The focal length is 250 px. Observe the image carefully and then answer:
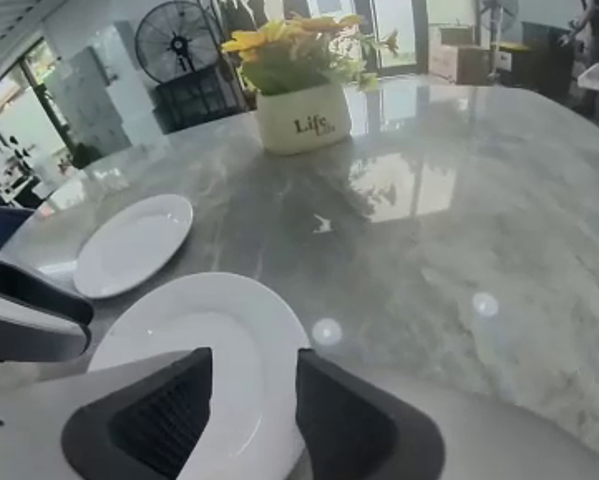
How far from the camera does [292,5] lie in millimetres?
2287

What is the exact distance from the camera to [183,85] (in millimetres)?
2448

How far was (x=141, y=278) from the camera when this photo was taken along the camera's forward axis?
0.193 m

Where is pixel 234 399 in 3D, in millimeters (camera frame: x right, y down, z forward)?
(-34, 92, 126)

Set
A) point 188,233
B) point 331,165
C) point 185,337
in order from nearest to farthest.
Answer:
point 185,337
point 188,233
point 331,165

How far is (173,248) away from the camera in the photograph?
0.213m

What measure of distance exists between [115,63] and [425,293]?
11.504 feet

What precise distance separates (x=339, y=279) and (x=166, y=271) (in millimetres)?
152

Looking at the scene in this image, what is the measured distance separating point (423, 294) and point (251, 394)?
0.399 ft

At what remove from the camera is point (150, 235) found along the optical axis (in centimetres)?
24.7

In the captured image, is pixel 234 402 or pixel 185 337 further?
pixel 185 337

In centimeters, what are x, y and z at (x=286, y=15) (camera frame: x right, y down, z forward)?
(-5.7, -267.5, 233.1)

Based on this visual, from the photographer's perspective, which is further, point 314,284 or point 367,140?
point 367,140

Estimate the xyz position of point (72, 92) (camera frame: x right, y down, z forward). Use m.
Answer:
(-2.755, -1.834, 1.972)

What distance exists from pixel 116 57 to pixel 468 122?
3.398m

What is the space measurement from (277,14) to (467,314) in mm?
3455

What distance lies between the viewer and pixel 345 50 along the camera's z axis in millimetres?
241

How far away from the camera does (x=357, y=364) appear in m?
0.134

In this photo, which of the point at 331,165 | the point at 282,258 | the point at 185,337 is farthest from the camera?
the point at 331,165

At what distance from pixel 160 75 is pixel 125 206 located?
3097mm

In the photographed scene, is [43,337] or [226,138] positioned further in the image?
[226,138]

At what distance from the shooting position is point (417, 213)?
207mm

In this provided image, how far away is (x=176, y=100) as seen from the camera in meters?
2.563
